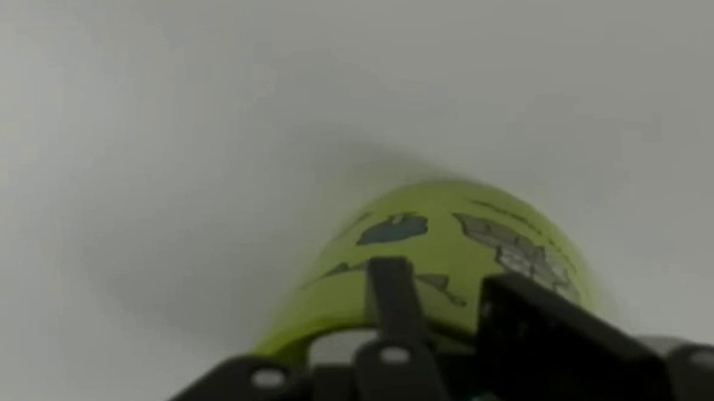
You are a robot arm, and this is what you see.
<question>Tell me which of the surface at (527, 131) and the surface at (61, 357) sits nearer to the lens.</question>
<answer>When the surface at (527, 131) and the surface at (61, 357) are compared by distance to the camera, the closer is the surface at (527, 131).</answer>
<question>The surface at (477, 202) is it farther from camera than the surface at (156, 185)?</question>
<answer>no</answer>
<question>Range to the surface at (129, 179)?</question>
<answer>The distance from the camera to the surface at (129, 179) is 28.7 cm.</answer>
<question>What distance separates the surface at (550, 135) from the camera?</question>
<answer>From the lens, the surface at (550, 135) is about 25.4 cm away.</answer>
<question>Need depth of the surface at (544, 229) from the camera.</question>
<answer>The surface at (544, 229) has a depth from the camera of 24.7 cm.</answer>
